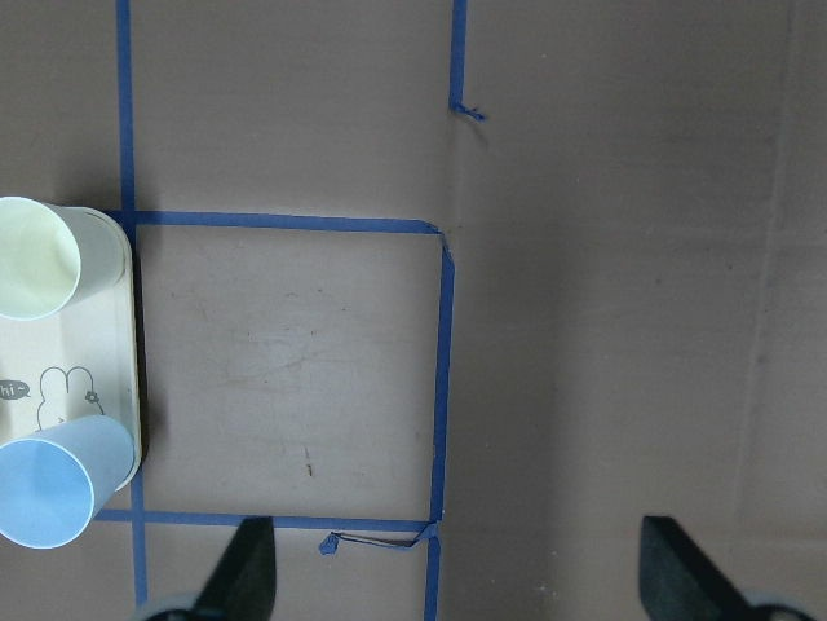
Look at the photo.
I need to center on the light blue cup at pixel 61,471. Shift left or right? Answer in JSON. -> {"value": "left"}
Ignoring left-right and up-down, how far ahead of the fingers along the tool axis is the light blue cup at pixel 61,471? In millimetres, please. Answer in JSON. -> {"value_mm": 285}
